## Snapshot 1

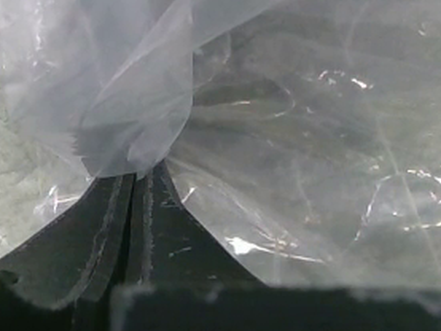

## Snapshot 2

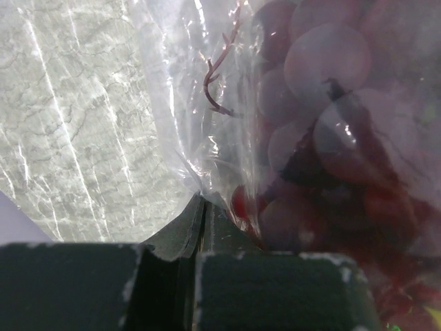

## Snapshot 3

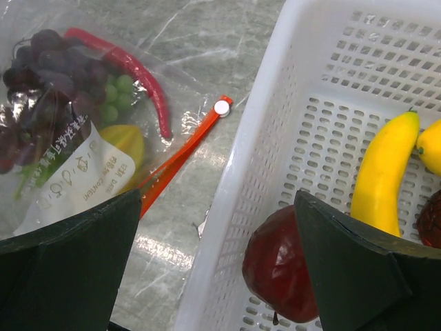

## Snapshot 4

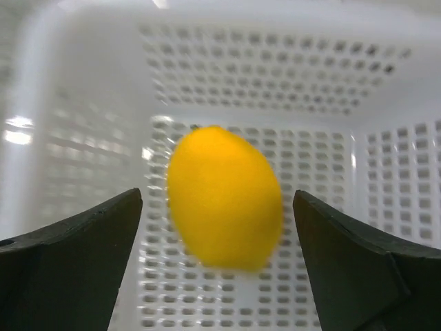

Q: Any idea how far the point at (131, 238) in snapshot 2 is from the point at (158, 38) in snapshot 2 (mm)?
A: 170 millimeters
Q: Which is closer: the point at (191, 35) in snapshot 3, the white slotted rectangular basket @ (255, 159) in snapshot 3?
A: the white slotted rectangular basket @ (255, 159) in snapshot 3
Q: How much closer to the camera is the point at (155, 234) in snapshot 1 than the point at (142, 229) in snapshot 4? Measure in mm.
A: 125 millimeters
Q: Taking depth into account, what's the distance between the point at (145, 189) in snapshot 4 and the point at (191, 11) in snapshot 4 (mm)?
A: 138 millimeters
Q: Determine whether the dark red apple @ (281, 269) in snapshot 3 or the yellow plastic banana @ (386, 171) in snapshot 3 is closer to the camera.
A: the dark red apple
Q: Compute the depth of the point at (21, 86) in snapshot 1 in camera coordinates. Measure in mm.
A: 137 millimeters
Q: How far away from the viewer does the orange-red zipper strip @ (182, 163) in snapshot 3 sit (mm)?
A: 287 millimeters
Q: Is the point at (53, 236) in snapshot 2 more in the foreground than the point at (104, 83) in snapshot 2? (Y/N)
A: N
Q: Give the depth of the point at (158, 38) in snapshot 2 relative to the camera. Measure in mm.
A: 125 millimeters
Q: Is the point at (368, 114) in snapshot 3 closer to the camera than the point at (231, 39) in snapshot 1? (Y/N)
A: N
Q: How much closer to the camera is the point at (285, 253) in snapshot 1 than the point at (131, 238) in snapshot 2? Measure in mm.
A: 64 millimeters
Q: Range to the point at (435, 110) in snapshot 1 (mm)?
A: 143 millimeters
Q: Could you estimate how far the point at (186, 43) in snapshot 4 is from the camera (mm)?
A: 164 millimeters
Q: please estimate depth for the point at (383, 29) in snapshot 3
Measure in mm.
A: 210 millimeters
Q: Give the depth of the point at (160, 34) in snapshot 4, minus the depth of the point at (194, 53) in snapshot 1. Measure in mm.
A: 26 millimeters
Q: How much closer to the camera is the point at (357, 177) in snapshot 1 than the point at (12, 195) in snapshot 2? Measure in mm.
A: 73 millimeters
